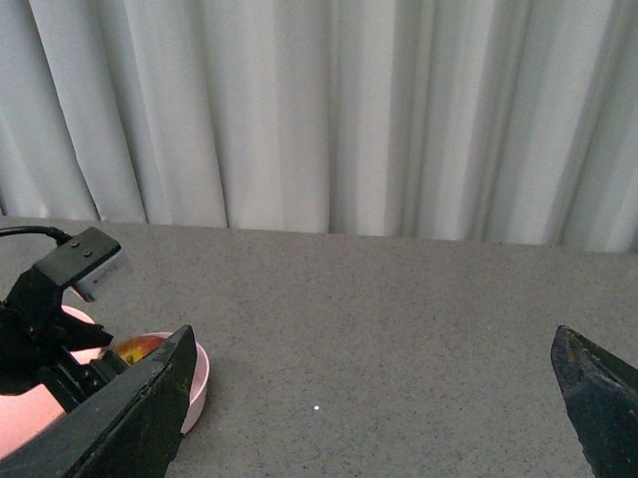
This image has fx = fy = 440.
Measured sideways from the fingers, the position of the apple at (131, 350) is 20.9 cm to the left.
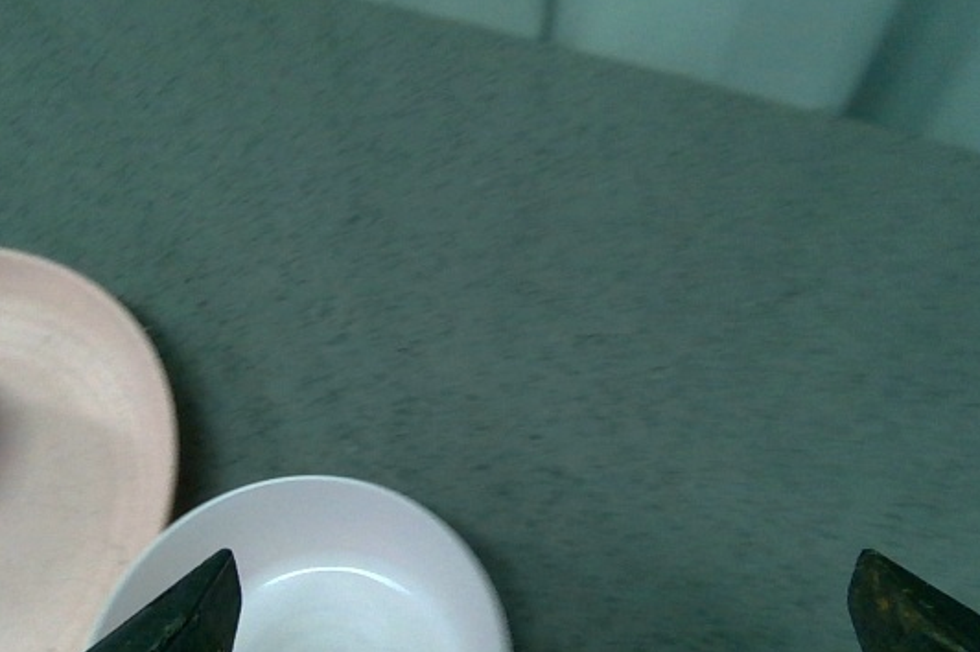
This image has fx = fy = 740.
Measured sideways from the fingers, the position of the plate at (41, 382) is 18.8 cm to the left.
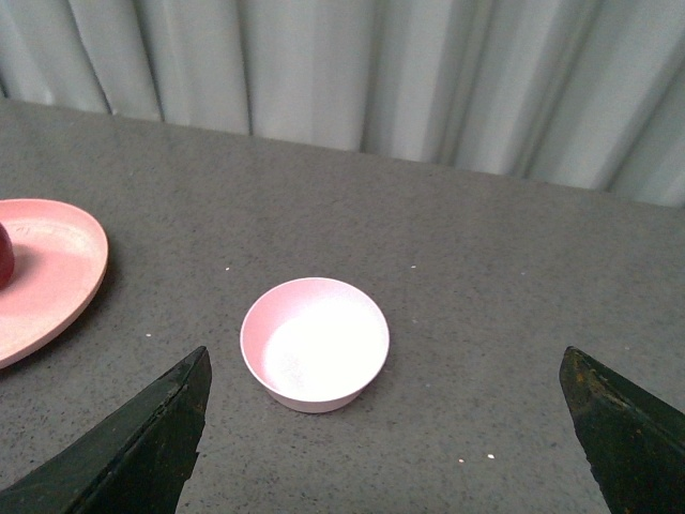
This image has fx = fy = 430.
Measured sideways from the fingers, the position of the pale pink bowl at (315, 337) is 3.5 cm to the left.
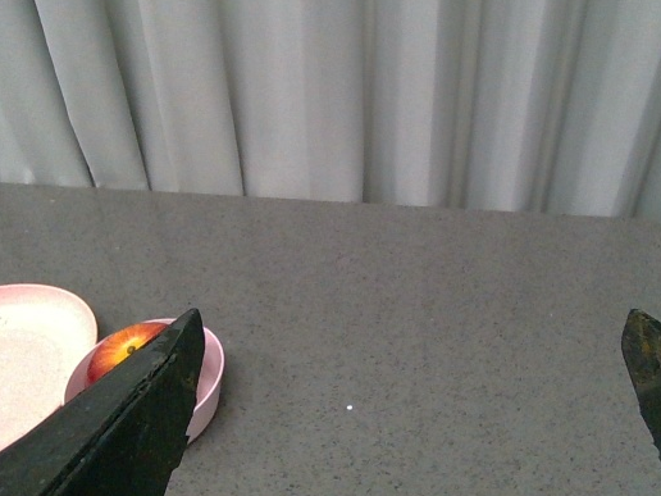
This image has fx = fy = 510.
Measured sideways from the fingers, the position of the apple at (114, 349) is 21.1 cm to the left.
